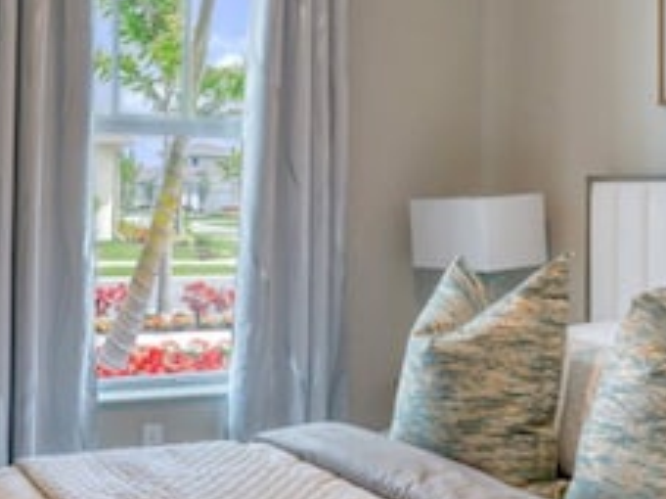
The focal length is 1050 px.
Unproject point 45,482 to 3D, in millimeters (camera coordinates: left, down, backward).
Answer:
(642, 517, -2350)

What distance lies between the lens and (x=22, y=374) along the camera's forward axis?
3221 millimetres

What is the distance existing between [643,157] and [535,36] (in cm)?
72

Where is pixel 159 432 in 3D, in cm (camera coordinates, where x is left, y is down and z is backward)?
(60, 63, -366)

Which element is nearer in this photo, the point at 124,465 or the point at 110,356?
the point at 124,465

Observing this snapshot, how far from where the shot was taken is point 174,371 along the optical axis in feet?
12.3

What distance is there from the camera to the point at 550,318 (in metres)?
2.48

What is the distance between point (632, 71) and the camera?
3.47 meters

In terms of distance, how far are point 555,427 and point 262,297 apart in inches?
55.0

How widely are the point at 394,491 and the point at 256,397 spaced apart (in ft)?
4.85

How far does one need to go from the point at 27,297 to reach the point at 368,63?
1.56 meters

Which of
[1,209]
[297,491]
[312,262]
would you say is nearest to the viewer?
[297,491]

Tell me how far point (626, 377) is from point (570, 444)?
0.51 m

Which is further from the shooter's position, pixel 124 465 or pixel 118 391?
pixel 118 391

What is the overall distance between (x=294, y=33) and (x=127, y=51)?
1.93ft

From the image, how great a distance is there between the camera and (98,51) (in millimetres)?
3565

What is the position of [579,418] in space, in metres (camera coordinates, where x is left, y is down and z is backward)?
(-0.57, 0.39, -2.51)

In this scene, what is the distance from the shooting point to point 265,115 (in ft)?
11.8

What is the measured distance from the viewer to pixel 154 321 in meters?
3.74

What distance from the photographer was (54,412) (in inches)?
131

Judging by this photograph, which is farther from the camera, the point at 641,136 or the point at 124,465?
the point at 641,136

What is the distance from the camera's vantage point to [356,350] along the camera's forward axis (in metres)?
4.00

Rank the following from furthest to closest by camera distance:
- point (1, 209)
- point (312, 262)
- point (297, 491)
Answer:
point (312, 262), point (1, 209), point (297, 491)
